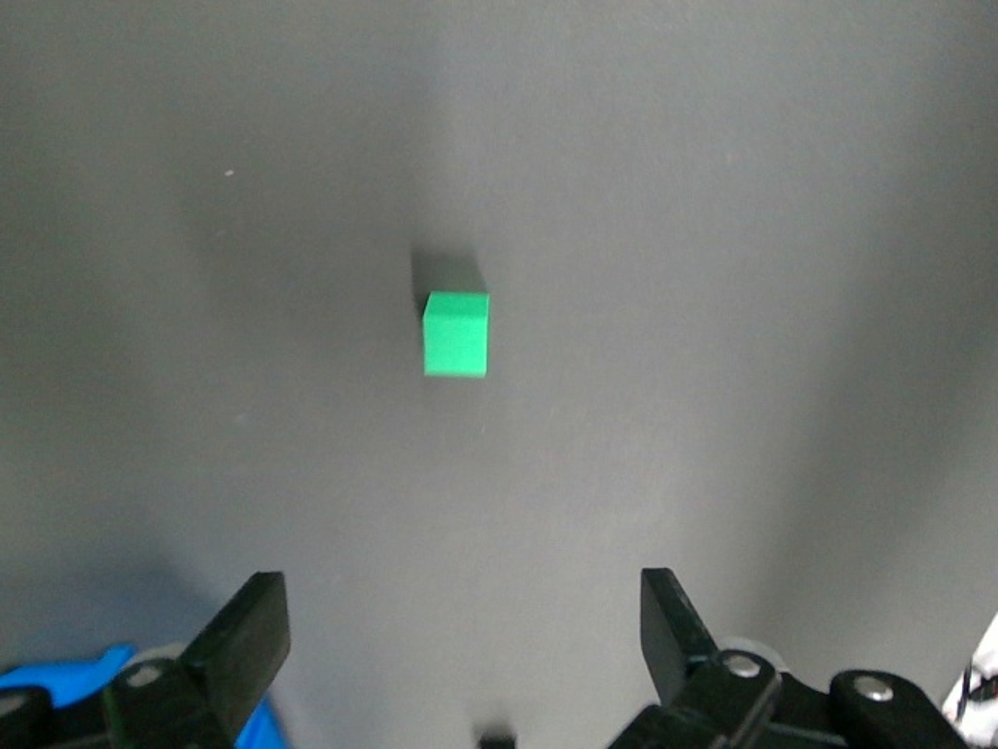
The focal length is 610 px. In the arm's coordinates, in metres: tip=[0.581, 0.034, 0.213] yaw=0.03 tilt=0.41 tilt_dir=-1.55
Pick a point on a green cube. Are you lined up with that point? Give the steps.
Green cube: at (457, 334)
Where the gripper would land: (483, 333)
Error right in the image ≈ -0.014 m
Error up in the image ≈ -0.001 m
Image right, in the arm's axes = (cos(yaw), sin(yaw)) = (cos(0.03), sin(0.03)) = (1.000, 0.030)
Image up, in the arm's axes = (-sin(yaw), cos(yaw)) = (-0.030, 1.000)
Move = error right * image right + error up * image up = -0.014 * (1.000, 0.030) + (-0.001) * (-0.030, 1.000) = (-0.014, -0.001) m
Goal = tip + move = (0.581, 0.034) + (-0.014, -0.001) = (0.567, 0.033) m
Distance to move = sqrt((-0.014)^2 + (-0.001)^2) = 0.014 m
Lined up (within 0.02 m)? 0.014 < 0.02, so yes
